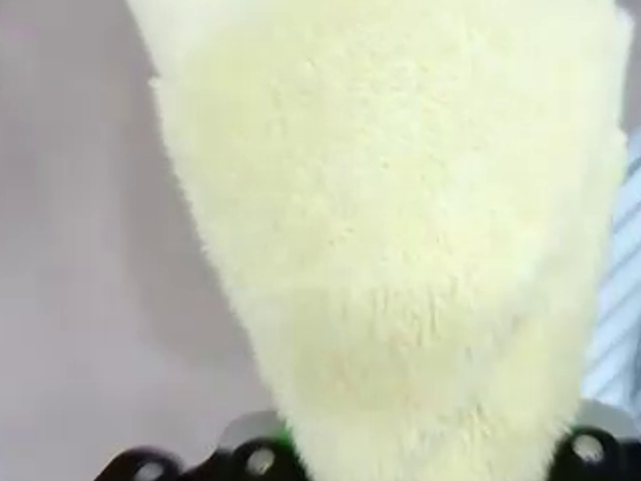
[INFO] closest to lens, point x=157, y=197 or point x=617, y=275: point x=157, y=197
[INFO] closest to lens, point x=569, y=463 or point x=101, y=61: point x=569, y=463
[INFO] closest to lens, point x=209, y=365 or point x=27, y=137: point x=27, y=137
